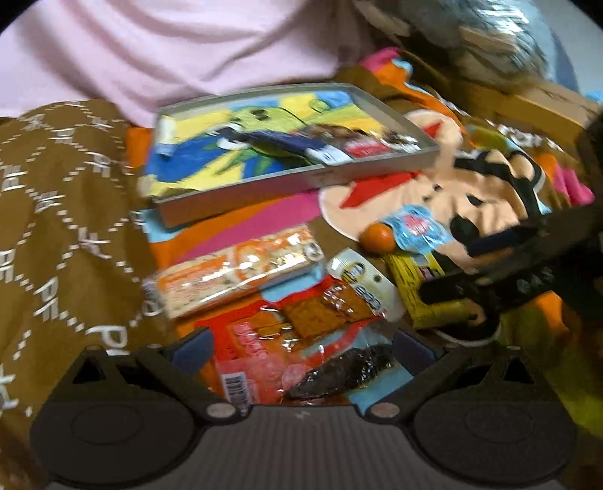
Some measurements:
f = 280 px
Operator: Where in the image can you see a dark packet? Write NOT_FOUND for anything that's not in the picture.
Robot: <347, 371>
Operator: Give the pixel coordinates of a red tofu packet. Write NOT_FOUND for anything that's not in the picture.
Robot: <271, 339>
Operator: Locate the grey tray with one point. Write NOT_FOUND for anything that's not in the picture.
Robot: <301, 181>
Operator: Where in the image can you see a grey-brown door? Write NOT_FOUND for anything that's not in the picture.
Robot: NOT_FOUND
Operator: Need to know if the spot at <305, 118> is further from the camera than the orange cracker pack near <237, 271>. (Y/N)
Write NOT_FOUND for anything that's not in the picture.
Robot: Y
